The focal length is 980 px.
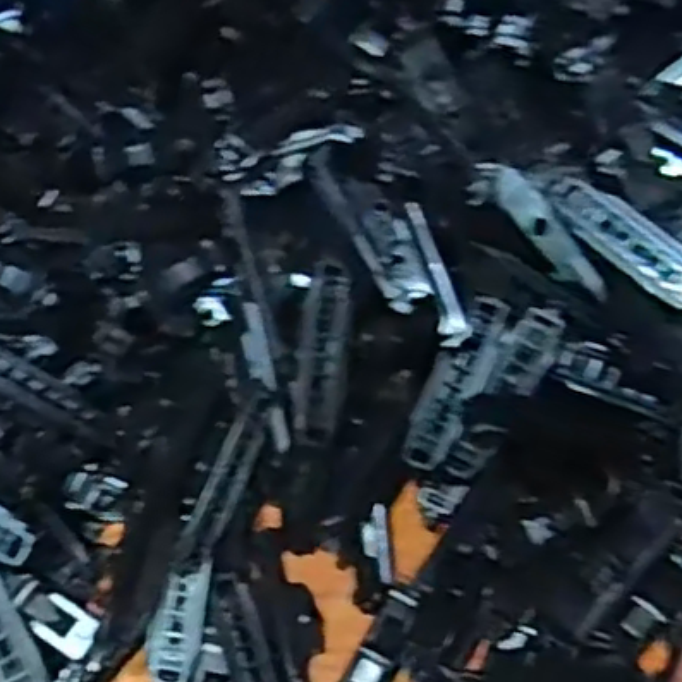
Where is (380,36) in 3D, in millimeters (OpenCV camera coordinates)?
(15, -129, 437)

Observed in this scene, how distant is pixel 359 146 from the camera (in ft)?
1.412

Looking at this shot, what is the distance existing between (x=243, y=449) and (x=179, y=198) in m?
0.107

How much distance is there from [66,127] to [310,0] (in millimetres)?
124

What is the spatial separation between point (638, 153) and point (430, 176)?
80 mm

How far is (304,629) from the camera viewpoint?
39.2 centimetres

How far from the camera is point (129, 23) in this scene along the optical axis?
0.469m

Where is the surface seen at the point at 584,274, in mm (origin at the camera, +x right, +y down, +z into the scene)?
(95, -25, 404)

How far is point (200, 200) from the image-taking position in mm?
408

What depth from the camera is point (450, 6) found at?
416mm

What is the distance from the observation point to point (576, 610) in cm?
38.9

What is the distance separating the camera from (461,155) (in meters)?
0.415

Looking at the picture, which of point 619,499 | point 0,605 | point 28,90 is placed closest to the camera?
point 0,605

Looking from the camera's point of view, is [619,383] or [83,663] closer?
[83,663]

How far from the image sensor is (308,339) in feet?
1.315

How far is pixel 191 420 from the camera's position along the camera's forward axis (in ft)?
1.267

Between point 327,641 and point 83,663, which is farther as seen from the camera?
point 327,641

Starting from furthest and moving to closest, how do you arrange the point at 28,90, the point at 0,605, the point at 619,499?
the point at 28,90 → the point at 619,499 → the point at 0,605

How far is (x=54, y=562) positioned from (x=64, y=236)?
0.133 metres

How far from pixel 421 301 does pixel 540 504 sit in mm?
95

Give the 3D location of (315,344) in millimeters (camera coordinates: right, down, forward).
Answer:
(-11, 2, 402)

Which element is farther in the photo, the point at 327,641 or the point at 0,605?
the point at 327,641

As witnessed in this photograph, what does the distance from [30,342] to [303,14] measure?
193 millimetres
